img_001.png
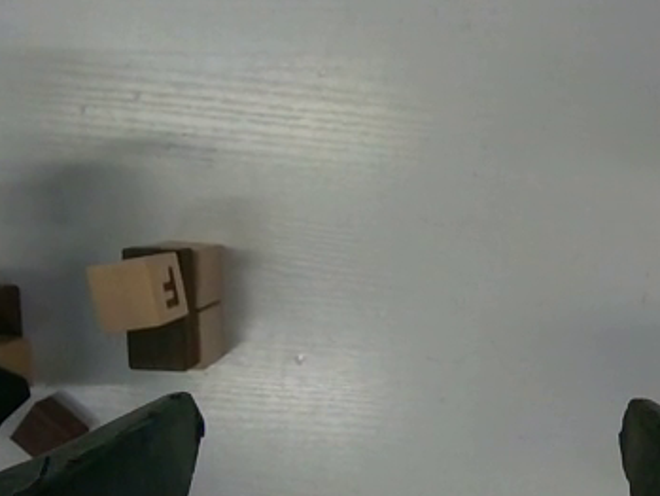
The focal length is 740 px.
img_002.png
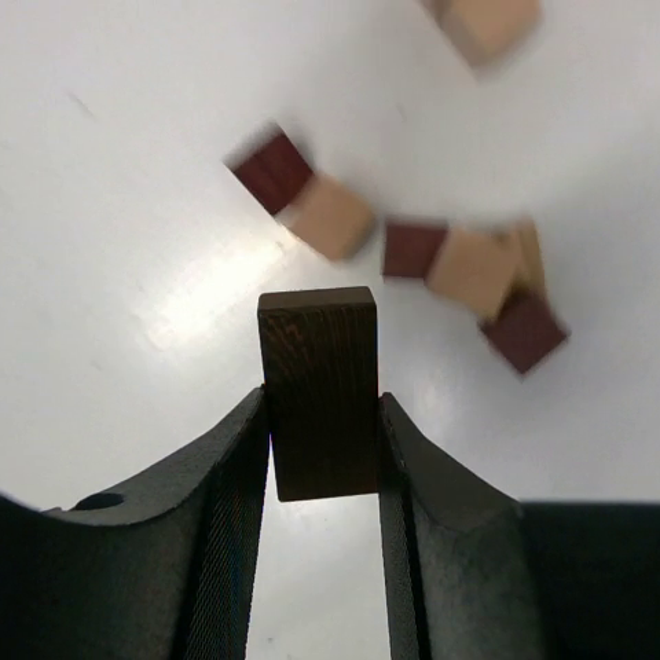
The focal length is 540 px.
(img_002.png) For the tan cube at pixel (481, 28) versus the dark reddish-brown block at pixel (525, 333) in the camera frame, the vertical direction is up.
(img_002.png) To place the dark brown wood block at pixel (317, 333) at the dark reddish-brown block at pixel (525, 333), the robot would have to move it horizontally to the right in the image.
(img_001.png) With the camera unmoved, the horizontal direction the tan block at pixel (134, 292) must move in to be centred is right.
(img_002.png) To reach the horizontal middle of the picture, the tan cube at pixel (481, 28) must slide left.
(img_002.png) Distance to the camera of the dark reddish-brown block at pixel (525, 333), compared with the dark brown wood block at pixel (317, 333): farther.
